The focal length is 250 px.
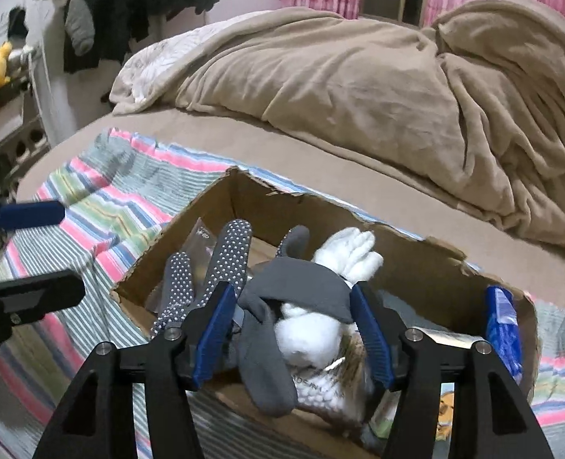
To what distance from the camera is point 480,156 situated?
0.834 ft

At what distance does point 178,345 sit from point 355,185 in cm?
30.4

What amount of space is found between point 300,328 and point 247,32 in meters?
0.60

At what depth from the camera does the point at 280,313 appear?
113mm

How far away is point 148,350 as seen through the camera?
0.07 m

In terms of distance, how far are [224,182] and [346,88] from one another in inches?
10.33

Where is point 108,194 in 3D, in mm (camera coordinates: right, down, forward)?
(-236, -45, 275)

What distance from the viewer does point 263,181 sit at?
0.585 feet

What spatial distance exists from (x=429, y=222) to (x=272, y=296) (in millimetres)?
268

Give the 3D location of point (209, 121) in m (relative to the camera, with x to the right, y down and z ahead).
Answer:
(-0.145, -0.210, 0.441)

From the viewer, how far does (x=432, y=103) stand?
10.80 inches

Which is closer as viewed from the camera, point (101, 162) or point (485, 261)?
point (485, 261)

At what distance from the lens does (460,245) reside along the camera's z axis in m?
0.27

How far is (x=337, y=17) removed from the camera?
1.583 ft

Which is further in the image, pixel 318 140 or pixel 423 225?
pixel 318 140

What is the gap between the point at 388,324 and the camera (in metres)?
0.08

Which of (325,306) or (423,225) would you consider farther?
(423,225)
